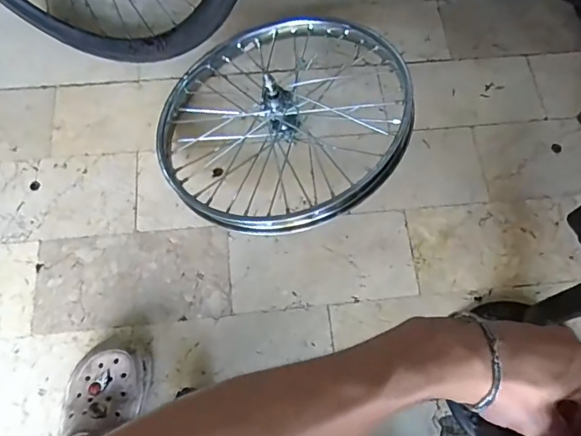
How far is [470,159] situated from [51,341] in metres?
0.747

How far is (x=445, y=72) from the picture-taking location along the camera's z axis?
87.7 centimetres

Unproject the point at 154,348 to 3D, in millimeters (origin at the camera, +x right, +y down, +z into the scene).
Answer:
(-204, 195, 713)

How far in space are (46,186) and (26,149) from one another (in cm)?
8.6

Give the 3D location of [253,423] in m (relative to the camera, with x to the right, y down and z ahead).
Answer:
(-0.017, 0.096, 0.220)

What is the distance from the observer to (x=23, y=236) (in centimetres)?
77.7

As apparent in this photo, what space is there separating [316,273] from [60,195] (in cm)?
44.4

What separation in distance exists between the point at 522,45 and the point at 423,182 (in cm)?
38.0

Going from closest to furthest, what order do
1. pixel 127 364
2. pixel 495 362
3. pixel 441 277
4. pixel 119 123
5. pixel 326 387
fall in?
1. pixel 326 387
2. pixel 495 362
3. pixel 127 364
4. pixel 441 277
5. pixel 119 123

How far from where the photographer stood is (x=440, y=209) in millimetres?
799

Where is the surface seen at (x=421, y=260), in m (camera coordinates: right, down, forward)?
(0.215, 0.069, 0.770)

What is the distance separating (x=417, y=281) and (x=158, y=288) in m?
0.411

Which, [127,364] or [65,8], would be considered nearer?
[127,364]

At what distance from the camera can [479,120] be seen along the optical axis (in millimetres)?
862

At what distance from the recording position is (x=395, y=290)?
75.0cm

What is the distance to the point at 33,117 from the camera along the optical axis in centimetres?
84.8

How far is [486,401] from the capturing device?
0.876 ft

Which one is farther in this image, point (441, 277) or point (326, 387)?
point (441, 277)

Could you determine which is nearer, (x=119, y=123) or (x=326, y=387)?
(x=326, y=387)

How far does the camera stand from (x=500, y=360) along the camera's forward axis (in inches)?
10.48

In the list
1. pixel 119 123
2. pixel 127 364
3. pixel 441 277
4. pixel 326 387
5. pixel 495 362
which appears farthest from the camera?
pixel 119 123

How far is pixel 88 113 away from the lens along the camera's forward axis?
2.800 feet

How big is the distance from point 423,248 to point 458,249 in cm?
5.8
